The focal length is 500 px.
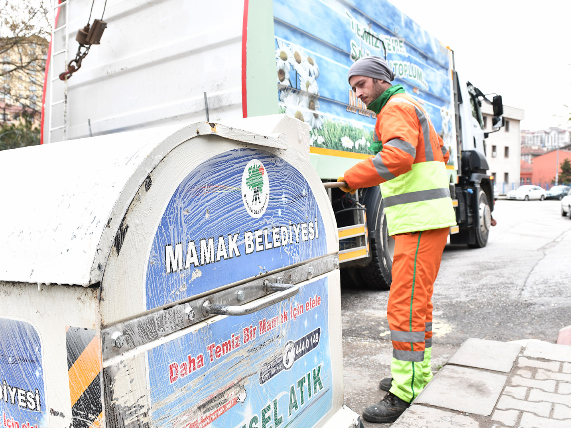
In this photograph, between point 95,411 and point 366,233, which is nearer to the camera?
point 95,411

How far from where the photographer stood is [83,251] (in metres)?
0.99

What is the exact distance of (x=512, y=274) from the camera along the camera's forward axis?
647 cm

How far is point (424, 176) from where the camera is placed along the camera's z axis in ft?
8.95

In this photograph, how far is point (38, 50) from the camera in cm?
1251

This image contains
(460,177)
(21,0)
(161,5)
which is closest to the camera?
(161,5)

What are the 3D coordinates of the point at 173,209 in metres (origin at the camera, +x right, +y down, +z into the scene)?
(-0.27, -0.01, 1.20)

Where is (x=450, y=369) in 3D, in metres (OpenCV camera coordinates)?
(0.94, 0.88, 2.89)

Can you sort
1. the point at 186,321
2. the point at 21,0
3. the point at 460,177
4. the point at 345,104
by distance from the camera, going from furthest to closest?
1. the point at 21,0
2. the point at 460,177
3. the point at 345,104
4. the point at 186,321

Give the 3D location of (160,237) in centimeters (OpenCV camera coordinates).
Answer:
(-29, 6, 116)

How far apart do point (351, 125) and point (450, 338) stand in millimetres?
1973

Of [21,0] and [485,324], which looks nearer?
[485,324]

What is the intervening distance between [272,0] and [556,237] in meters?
10.0

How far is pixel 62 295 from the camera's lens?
40.4 inches

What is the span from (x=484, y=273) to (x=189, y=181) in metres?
6.06

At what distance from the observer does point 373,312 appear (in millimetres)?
4682

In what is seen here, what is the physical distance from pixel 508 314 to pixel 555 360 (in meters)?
1.66

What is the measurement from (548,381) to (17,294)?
2674 millimetres

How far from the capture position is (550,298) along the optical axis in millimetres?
5072

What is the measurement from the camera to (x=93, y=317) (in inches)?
39.2

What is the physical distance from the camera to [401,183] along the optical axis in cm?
278

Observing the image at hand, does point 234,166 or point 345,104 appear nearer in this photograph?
point 234,166

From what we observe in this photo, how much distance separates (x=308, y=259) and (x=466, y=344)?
6.10 feet
